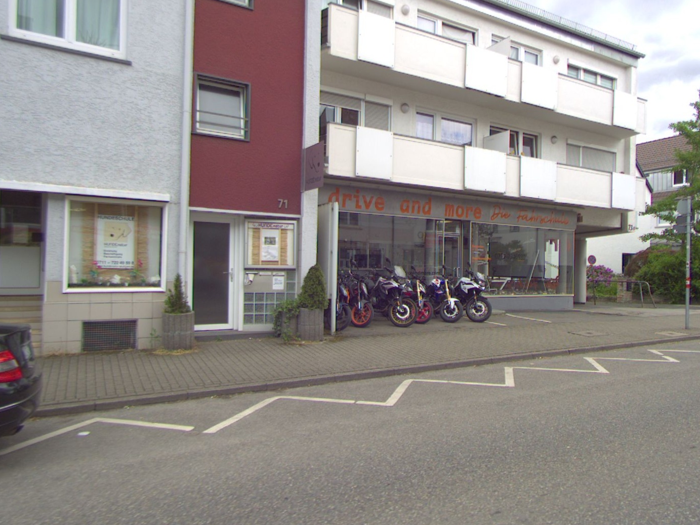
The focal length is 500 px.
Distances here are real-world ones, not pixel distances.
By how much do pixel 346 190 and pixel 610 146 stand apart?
11.7 metres

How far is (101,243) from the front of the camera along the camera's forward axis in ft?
27.2

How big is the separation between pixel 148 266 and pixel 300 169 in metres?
3.25

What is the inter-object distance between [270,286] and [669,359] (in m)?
7.09

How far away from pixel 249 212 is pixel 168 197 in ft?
4.97

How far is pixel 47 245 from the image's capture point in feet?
25.3

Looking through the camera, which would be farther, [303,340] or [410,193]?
[410,193]

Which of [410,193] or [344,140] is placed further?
[410,193]

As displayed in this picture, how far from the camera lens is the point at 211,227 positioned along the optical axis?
40.4 feet

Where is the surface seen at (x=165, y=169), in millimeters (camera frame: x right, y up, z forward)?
(-3120, 1523, 8522)

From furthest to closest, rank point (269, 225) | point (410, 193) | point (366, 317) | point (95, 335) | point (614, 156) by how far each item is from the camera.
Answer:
point (614, 156)
point (410, 193)
point (366, 317)
point (269, 225)
point (95, 335)

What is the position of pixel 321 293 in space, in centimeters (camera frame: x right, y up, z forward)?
(-53, -56, 940)

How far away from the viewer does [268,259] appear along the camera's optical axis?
9.70m

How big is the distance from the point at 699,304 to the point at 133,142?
1854cm

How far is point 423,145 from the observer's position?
1297cm

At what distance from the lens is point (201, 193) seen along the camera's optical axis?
29.0 feet

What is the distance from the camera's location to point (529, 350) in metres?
8.96

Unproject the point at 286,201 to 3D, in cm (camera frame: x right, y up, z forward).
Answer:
(-123, 114, 963)

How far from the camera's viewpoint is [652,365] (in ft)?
25.2

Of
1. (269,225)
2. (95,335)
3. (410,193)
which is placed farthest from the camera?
(410,193)

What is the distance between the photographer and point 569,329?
10778mm

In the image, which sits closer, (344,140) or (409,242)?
(344,140)

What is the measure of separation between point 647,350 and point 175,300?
333 inches
